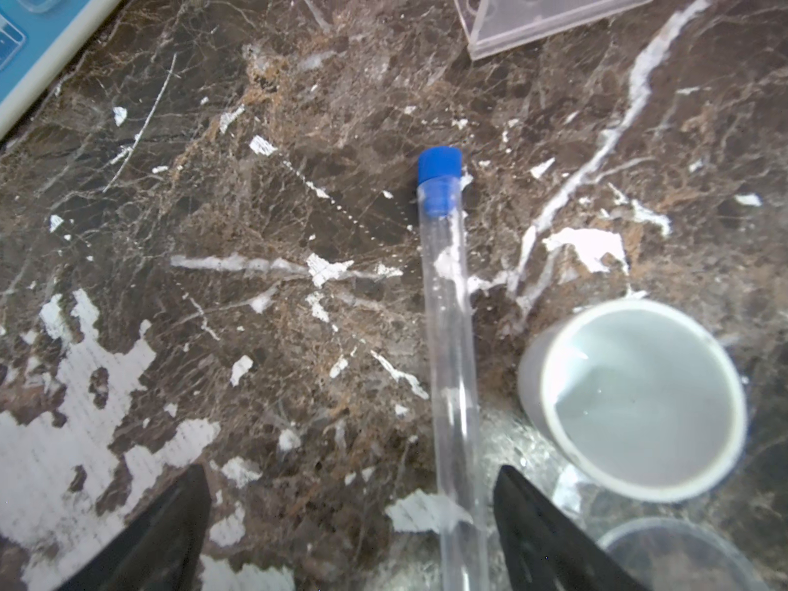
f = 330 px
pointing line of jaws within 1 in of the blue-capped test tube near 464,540 no
